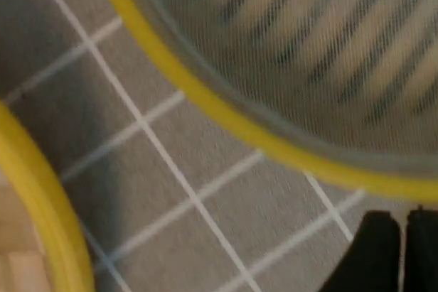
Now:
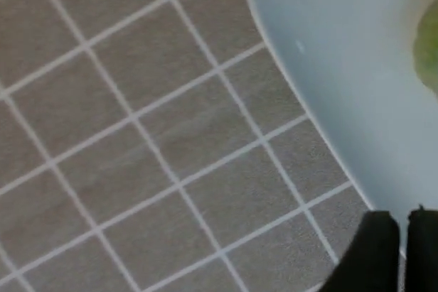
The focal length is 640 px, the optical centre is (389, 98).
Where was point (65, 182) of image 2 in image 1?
out of view
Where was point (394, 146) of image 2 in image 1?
out of view
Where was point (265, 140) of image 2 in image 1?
out of view
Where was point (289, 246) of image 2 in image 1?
out of view
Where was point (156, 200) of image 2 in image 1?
out of view
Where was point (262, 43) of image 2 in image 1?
out of view
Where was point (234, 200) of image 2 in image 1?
out of view
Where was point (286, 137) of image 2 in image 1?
out of view
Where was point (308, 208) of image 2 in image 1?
out of view
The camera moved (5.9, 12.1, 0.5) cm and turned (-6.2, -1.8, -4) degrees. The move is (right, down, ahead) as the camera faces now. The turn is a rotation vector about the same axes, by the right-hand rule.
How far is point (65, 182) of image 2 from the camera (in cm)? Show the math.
In image 1: out of view, so can't triangulate
Depth ~ 30.9 cm
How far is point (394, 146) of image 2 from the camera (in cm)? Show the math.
In image 1: out of view, so can't triangulate
Depth ~ 30.0 cm
